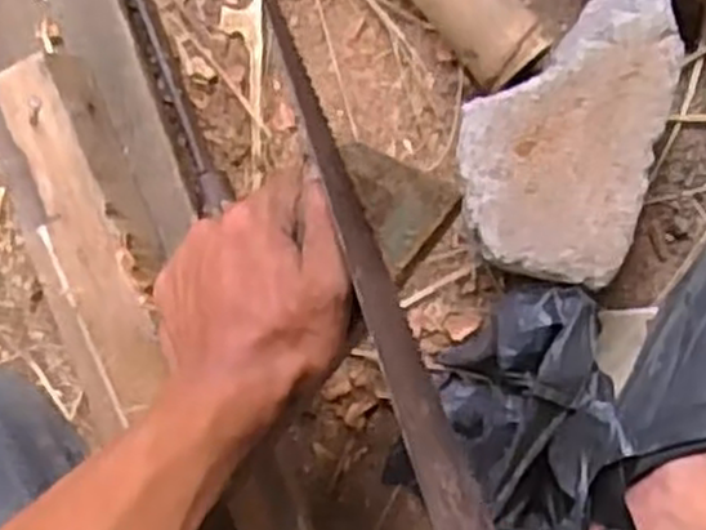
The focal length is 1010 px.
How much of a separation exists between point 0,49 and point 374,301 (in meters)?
0.32

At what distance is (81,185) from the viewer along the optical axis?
556mm

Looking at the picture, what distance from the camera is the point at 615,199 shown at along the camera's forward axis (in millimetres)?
576

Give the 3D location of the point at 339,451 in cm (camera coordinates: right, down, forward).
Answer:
(-0.7, 12.3, 65.5)

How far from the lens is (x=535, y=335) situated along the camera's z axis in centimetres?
58.6

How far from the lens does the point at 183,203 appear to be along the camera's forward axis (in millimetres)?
599

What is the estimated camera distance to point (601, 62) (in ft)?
1.89

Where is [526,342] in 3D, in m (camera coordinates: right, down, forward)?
(0.104, 0.046, 0.587)

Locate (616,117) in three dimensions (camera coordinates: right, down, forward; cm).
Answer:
(15.3, -8.3, 57.6)

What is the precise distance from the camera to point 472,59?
2.014 ft

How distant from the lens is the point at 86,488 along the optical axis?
35.5cm

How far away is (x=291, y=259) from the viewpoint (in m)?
0.45

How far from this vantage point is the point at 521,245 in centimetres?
57.6
